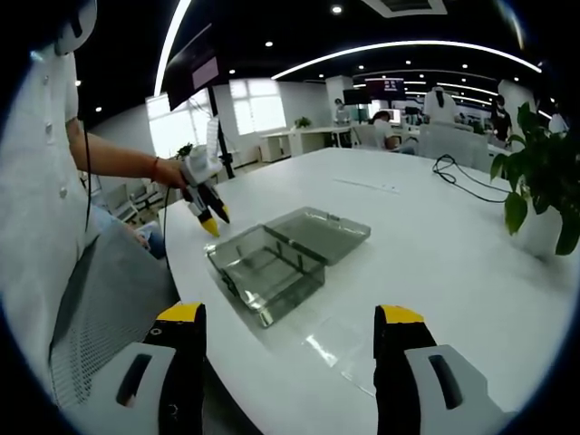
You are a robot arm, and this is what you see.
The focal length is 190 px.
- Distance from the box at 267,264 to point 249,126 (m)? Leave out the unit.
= 5.49
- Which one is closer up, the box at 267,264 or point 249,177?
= box at 267,264
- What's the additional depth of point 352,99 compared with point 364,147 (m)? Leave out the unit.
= 1.00
